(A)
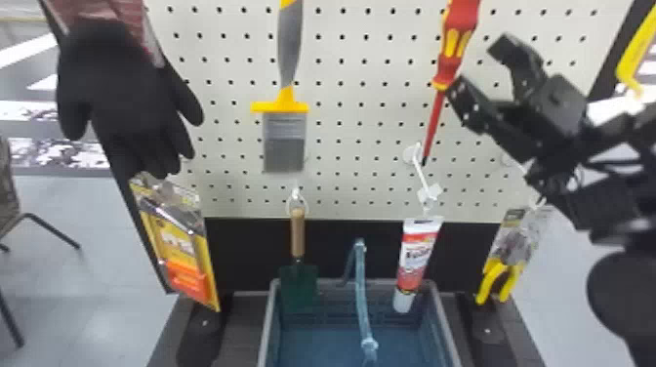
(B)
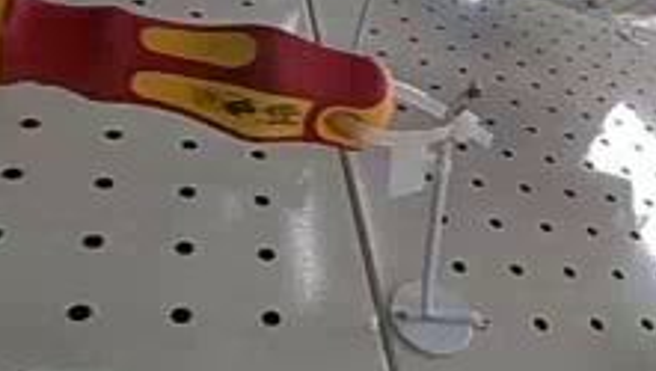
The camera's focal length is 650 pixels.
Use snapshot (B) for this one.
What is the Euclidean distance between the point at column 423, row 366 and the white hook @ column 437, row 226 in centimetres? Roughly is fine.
5 centimetres
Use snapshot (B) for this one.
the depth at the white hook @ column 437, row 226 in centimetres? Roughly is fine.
22 centimetres
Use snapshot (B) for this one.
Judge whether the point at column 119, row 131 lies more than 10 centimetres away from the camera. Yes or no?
Yes
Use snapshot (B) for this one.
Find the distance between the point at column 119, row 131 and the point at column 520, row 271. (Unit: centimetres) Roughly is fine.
18 centimetres
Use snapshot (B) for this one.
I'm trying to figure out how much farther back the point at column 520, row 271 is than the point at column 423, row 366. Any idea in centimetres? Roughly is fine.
5 centimetres
